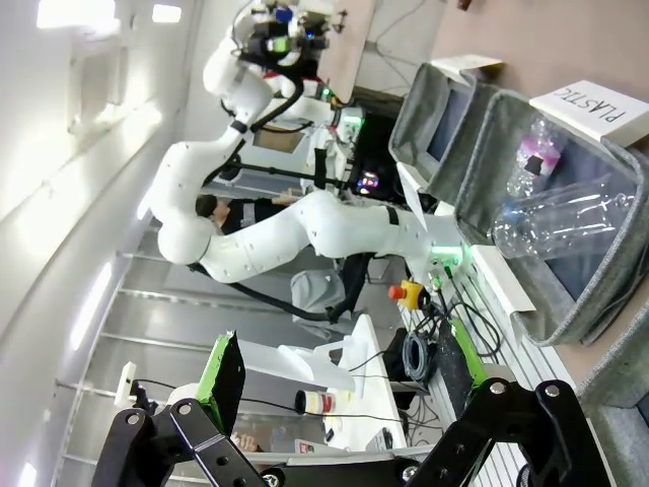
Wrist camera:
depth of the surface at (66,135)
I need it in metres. Roughly 1.870 m from the viewpoint.
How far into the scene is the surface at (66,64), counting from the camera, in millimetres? Roughly 1624 mm.
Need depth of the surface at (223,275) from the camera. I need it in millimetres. Roughly 794 mm from the viewpoint.
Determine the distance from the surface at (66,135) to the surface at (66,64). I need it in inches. Looks like 18.6 in.
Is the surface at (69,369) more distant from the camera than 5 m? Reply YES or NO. NO
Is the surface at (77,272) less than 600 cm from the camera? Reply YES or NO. YES
